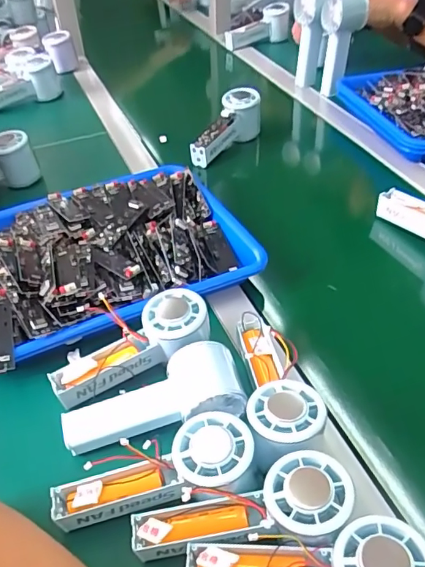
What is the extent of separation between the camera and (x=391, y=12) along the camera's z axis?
38.75 inches

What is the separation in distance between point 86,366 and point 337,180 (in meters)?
0.791

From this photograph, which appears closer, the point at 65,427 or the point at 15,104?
the point at 65,427

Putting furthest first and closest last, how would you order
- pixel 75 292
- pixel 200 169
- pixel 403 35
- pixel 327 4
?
pixel 403 35 → pixel 327 4 → pixel 200 169 → pixel 75 292

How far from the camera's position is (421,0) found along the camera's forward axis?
96.1 cm

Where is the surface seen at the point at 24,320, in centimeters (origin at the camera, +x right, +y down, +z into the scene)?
(-18.0, 3.7, 45.9)

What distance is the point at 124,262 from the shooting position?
1.691 ft

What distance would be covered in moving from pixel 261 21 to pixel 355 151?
394 mm

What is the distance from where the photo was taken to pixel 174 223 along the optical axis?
1.874 feet

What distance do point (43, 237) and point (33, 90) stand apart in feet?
1.782

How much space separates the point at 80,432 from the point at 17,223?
1.041 ft

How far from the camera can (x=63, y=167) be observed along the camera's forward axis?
0.835m

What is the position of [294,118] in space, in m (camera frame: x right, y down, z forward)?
(0.160, -0.314, 1.010)

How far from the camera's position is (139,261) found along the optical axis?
1.684ft

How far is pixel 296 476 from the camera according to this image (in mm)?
305

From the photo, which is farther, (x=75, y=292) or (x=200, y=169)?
(x=200, y=169)

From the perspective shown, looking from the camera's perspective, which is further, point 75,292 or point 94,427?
point 75,292

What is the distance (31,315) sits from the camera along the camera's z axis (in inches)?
18.16

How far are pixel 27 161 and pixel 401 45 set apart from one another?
75.3 cm

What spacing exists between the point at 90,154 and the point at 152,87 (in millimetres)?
818

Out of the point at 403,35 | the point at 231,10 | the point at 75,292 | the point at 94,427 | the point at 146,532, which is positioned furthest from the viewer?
the point at 231,10

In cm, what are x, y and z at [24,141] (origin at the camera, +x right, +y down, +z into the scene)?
(-26.6, -19.5, 71.7)

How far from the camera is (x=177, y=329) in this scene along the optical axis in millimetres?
417
